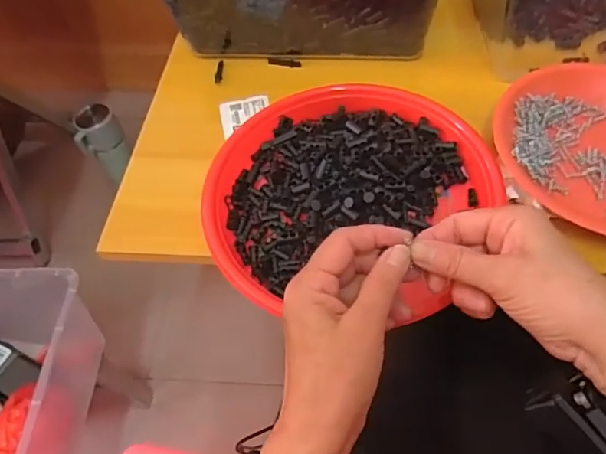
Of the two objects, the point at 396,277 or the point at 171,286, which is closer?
the point at 396,277

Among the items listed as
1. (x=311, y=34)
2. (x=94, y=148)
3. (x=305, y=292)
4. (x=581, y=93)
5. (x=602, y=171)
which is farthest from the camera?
(x=94, y=148)

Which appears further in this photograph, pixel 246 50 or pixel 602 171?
pixel 246 50

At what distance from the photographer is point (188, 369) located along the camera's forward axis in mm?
925

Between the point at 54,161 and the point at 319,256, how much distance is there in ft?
3.678

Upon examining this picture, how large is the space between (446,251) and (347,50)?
1.016 feet

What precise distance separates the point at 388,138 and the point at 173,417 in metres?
0.652

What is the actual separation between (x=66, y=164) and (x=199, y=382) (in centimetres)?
64.2

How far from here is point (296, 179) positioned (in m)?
0.452

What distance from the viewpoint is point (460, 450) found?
0.392 m

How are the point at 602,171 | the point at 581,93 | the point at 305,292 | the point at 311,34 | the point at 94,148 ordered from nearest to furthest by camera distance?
the point at 305,292 → the point at 602,171 → the point at 581,93 → the point at 311,34 → the point at 94,148

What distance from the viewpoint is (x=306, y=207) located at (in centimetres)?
42.7

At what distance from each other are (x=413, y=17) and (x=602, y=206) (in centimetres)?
24.9

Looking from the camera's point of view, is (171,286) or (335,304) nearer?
(335,304)

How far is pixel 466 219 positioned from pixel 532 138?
17.6 centimetres

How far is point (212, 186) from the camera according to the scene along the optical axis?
1.452 feet

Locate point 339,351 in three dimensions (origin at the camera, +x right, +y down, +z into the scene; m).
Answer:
(0.020, 0.066, 0.275)

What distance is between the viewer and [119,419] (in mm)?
887

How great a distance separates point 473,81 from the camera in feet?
1.707

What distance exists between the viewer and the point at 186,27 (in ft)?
1.796

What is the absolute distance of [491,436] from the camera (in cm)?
38.9

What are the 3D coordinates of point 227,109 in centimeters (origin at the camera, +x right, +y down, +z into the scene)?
(-7.5, -11.8, 52.6)

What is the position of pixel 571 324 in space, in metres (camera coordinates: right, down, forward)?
(0.140, 0.051, 0.262)
